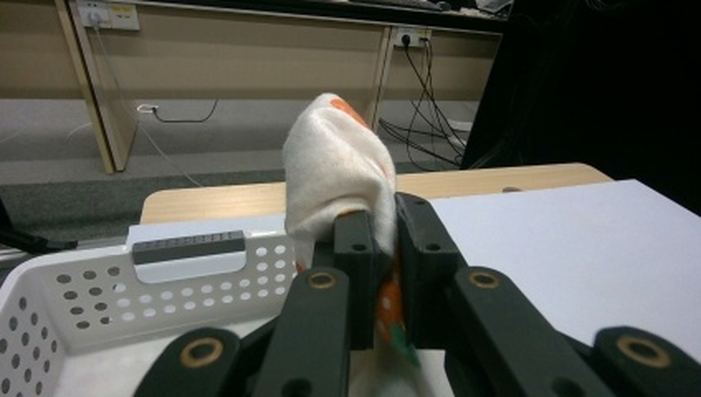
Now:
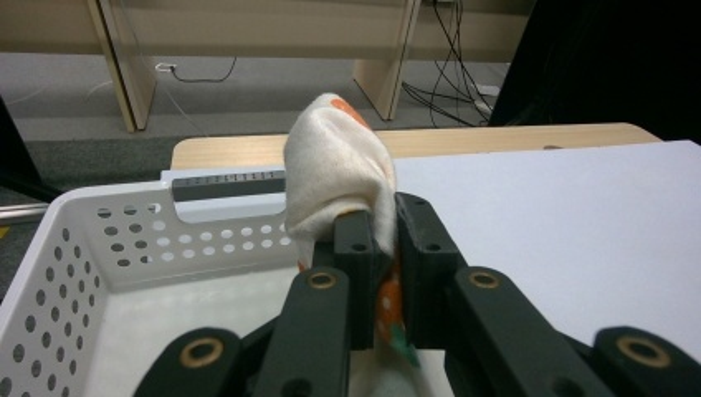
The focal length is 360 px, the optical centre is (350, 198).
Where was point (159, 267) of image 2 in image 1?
[119, 327]
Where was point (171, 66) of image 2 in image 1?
[152, 108]
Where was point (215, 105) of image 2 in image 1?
[196, 145]
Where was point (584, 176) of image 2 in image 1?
[539, 217]
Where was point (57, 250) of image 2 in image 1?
[12, 320]
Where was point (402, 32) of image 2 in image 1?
[377, 75]
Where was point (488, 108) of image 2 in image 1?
[461, 143]
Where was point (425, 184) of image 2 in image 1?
hidden
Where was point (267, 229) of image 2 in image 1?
[226, 285]
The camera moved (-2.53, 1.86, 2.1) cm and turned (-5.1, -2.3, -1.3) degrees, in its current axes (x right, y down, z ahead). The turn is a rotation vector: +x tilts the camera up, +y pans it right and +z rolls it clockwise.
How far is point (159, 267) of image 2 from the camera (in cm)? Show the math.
Same point in image 1: (119, 327)
Lens distortion: small
Corrected for the turn = (119, 327) rotated by (5.1, 2.3, 1.3) degrees = (142, 284)
Parallax in x = 142 - 159 = -17 px
Pixels from centre = 142 - 350 = -208 px
Depth = (focal length * move right - pixels from centre * move ahead) / parallax = (360 * (-2.53) - (-208) * 2.1) / (-17) = (-910.8 - (-436.8)) / (-17) = -474 / (-17) = 27.9 cm
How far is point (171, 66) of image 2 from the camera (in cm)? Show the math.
Same point in image 1: (152, 108)
Lens distortion: small
Corrected for the turn = (152, 108) rotated by (5.1, 2.3, 1.3) degrees = (168, 71)
Parallax in y = 71 - 66 = 5 px, too small to triangulate
Depth ~ 217.0 cm
